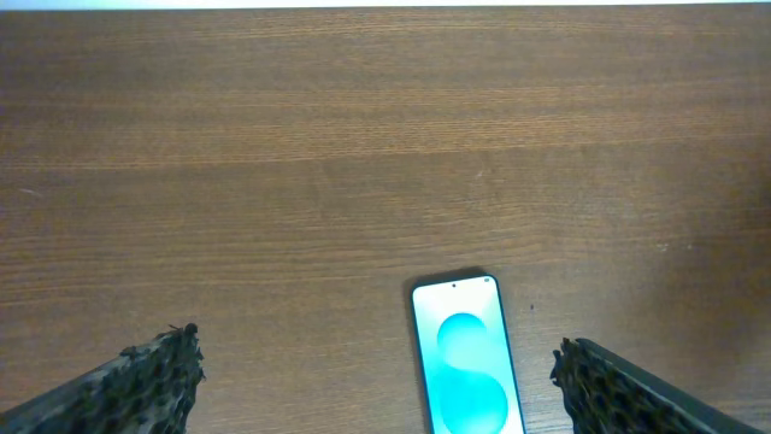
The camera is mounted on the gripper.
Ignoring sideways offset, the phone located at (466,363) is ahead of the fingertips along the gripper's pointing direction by 0.164 m.
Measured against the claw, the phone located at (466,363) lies right.
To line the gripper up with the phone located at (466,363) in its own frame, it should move 0.066 m right and 0.175 m down.
